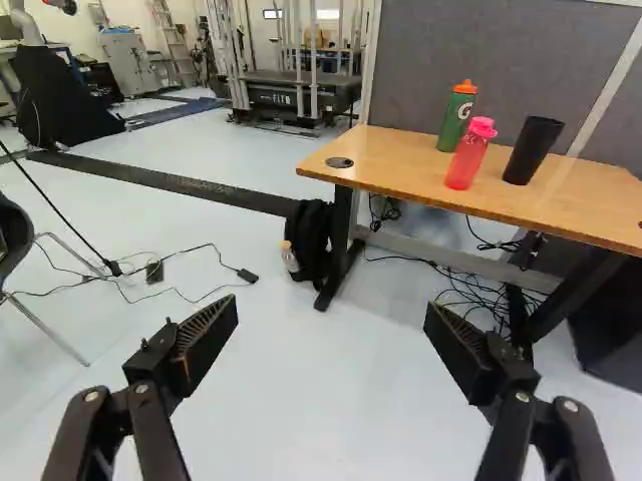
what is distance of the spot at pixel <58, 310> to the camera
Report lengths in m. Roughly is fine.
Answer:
1.13
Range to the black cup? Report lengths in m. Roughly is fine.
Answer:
0.63
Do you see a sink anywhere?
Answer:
no
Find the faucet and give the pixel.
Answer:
faucet not found
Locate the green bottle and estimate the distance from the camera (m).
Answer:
<457, 119>, 0.81 m
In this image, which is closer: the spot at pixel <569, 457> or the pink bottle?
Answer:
spot at pixel <569, 457>
